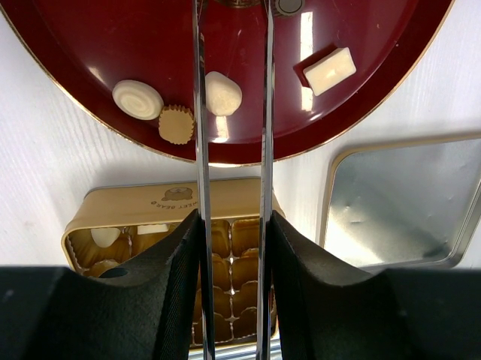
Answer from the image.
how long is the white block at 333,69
36 mm
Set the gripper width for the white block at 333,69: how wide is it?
23 mm
